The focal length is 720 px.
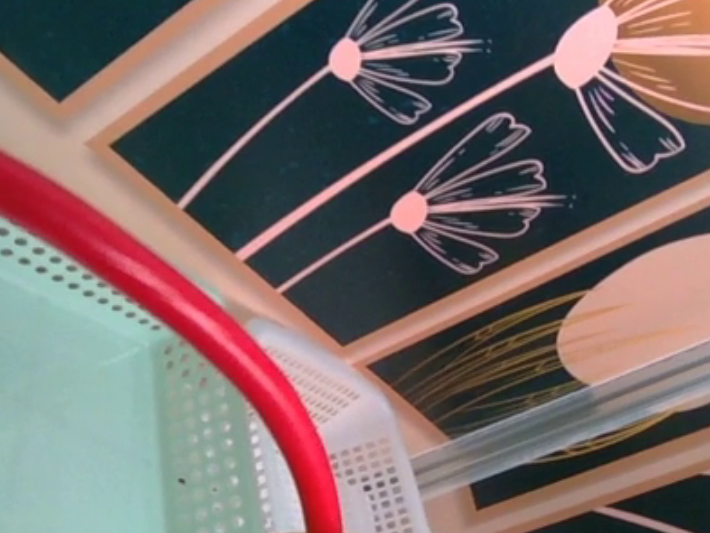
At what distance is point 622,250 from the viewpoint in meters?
0.649

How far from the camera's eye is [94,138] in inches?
18.79

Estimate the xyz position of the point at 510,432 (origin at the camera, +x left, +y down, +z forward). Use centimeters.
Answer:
(-18.2, 19.6, 84.2)

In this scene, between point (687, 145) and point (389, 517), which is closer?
point (687, 145)

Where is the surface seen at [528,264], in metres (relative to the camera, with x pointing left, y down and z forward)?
(-0.152, -0.001, 0.645)

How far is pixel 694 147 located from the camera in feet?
1.879

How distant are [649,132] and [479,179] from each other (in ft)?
0.422

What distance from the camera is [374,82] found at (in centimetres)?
48.3

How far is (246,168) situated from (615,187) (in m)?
0.295

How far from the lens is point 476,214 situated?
1.931ft

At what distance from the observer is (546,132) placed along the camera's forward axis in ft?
1.767

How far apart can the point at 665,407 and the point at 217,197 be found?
1.807 ft

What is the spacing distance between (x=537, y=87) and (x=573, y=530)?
50.2cm

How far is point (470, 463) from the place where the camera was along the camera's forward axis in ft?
2.815

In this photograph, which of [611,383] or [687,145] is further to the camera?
[611,383]

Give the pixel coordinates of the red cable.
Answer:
(93, 239)

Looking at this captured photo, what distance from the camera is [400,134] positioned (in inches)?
20.39

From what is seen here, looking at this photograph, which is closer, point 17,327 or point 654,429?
point 17,327
